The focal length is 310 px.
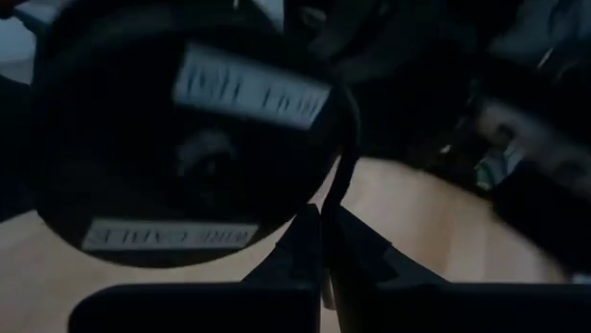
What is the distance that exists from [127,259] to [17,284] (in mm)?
253

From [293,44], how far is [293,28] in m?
0.140

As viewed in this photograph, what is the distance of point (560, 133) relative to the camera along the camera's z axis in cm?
9.3

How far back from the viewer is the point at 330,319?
277mm

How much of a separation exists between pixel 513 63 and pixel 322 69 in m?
0.072

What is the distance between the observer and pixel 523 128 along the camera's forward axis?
10.1 cm

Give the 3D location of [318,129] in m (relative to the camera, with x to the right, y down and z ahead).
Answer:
(0.006, -0.009, 0.078)

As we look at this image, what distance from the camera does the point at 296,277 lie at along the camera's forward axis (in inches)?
2.39

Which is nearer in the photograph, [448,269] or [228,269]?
[228,269]

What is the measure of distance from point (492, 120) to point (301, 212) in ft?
0.248

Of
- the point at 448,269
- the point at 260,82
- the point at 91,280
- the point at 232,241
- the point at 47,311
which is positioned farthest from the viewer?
the point at 448,269

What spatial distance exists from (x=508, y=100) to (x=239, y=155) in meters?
0.092

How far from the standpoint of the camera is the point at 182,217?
7.0 cm

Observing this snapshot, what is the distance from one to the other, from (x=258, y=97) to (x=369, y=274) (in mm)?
42

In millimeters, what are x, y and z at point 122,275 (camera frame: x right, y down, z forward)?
(-147, 93, 265)

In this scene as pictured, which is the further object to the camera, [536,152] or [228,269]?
[228,269]

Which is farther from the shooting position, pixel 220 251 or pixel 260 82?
pixel 220 251

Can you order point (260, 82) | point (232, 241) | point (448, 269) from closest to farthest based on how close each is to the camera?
point (260, 82)
point (232, 241)
point (448, 269)

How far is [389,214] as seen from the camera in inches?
16.71

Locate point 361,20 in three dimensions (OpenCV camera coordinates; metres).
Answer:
(0.024, -0.054, 0.117)

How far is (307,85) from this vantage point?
2.75 inches

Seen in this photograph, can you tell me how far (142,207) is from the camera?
6.4 cm

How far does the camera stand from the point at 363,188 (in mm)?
461
